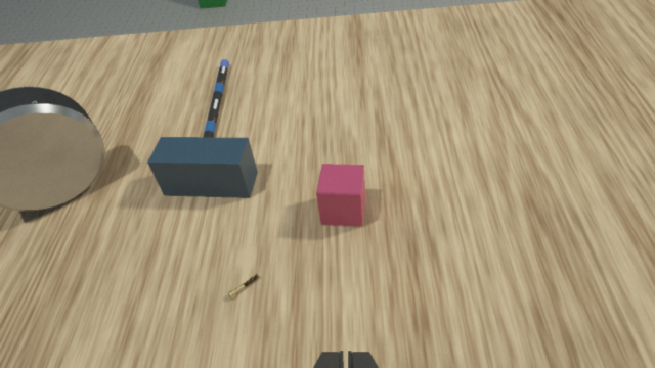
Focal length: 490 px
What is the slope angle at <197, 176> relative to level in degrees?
90 deg
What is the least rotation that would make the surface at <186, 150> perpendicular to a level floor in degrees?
90 deg
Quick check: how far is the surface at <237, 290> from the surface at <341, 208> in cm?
8.2 centimeters
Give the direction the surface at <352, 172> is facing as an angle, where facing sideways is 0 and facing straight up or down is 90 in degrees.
90 deg
